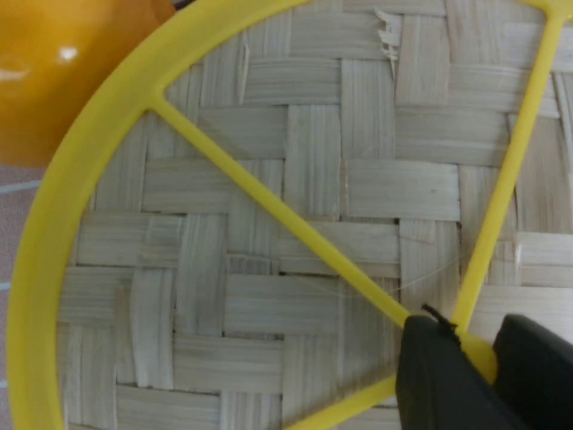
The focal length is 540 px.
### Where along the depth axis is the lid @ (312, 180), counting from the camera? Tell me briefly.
Looking through the camera, the lid @ (312, 180) is about 13.6 centimeters away.

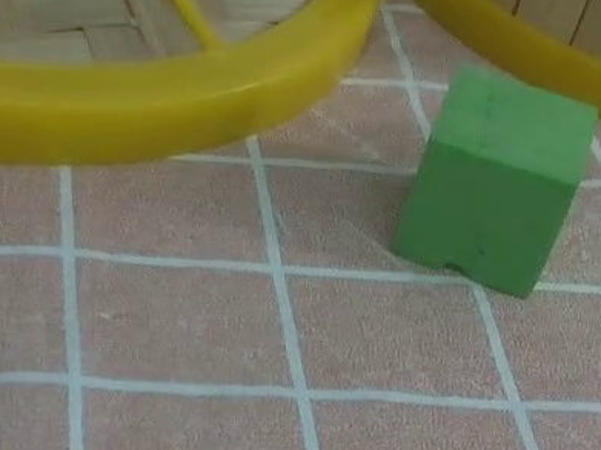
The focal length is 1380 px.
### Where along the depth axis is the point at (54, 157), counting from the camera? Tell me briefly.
Looking through the camera, the point at (54, 157) is about 33.6 centimeters away.

